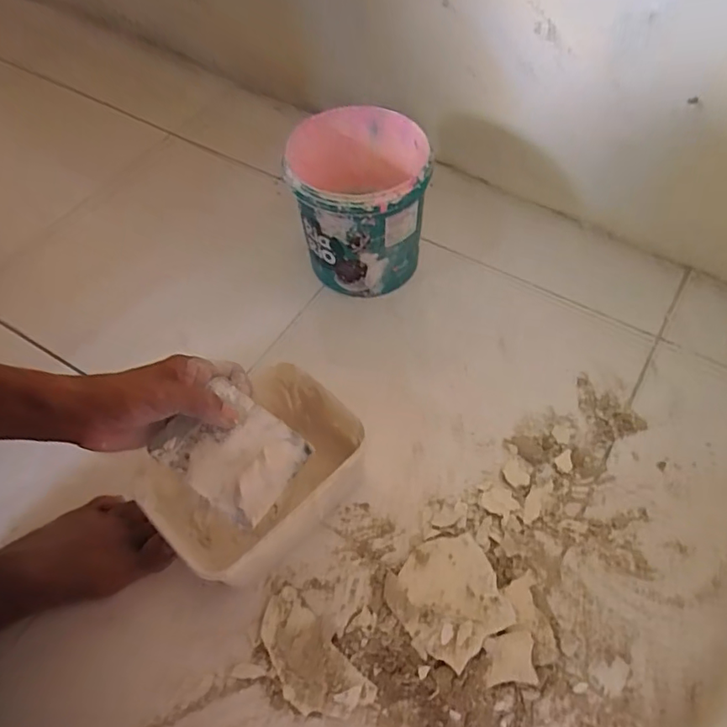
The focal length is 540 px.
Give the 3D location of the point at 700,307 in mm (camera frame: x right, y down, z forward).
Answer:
(429, -71, 672)

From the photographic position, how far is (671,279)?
70.1cm

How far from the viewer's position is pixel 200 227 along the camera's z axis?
92.7 centimetres

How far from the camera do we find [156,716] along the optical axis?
1.529 ft

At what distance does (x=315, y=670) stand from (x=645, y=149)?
2.279ft

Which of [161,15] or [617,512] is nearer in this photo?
[617,512]

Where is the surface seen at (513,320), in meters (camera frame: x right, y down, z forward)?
(0.196, -0.055, 0.700)

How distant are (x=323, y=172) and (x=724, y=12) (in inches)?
17.17

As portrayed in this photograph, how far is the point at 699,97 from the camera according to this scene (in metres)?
0.582

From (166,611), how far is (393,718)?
236mm

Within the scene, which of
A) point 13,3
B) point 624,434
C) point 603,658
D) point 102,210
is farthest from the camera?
point 13,3

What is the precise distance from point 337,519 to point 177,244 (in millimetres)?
595

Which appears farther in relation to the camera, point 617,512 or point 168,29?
point 168,29

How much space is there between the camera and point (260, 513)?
15.98 inches

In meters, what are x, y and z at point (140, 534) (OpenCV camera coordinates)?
(-0.222, 0.172, 0.548)

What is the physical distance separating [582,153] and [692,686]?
0.632m

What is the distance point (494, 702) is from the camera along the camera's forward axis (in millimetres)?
443

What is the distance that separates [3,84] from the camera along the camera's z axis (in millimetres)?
1154

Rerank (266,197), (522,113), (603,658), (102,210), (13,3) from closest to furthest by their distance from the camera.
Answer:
(603,658) < (522,113) < (266,197) < (102,210) < (13,3)

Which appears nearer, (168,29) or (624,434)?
(624,434)

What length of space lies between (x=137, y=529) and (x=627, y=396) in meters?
0.549

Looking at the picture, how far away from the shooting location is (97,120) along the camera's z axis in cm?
105.7

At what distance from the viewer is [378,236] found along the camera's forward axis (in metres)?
0.638
